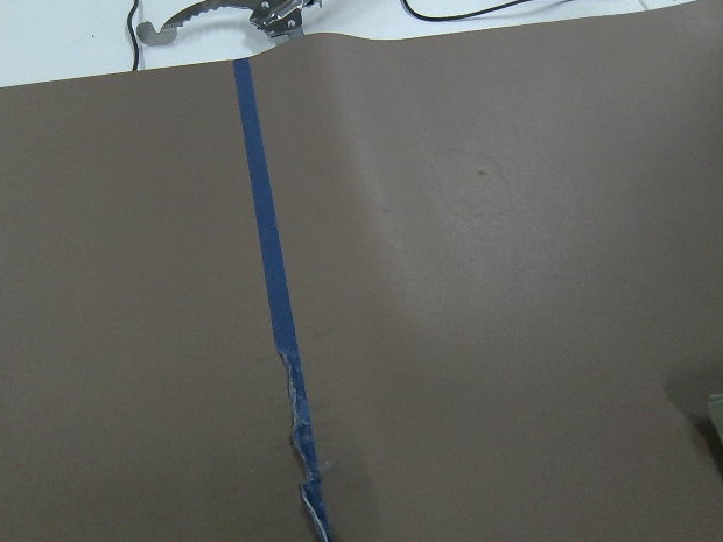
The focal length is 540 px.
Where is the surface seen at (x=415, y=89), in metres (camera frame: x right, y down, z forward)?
(0.033, -0.111, 0.331)

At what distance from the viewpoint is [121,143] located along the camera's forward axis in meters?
0.303

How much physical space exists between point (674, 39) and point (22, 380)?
43.0 centimetres

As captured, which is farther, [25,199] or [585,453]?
[25,199]

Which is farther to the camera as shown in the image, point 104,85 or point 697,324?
point 104,85

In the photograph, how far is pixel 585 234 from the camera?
28.1 centimetres

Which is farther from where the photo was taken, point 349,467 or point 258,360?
point 258,360

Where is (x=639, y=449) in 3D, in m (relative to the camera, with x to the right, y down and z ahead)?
(0.117, 0.075, 0.228)

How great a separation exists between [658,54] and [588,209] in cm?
14.6

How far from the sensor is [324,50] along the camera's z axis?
1.104 ft

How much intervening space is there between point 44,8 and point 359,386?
0.506 meters

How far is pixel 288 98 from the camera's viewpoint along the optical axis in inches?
12.67

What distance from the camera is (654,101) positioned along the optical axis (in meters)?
0.332

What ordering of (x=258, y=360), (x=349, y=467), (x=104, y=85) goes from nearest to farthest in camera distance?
(x=349, y=467), (x=258, y=360), (x=104, y=85)

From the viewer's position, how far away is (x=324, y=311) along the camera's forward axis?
0.256m

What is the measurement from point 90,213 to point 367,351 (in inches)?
6.32

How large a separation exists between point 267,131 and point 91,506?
206 millimetres

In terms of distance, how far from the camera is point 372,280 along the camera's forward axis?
26.5 centimetres

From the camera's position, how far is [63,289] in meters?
0.258

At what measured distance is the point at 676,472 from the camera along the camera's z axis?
22.3 cm

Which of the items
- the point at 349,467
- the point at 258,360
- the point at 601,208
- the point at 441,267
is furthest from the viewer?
the point at 601,208

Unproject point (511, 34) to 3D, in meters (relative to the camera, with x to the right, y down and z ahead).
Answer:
(0.099, -0.156, 0.359)

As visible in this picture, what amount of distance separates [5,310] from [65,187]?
7.3cm
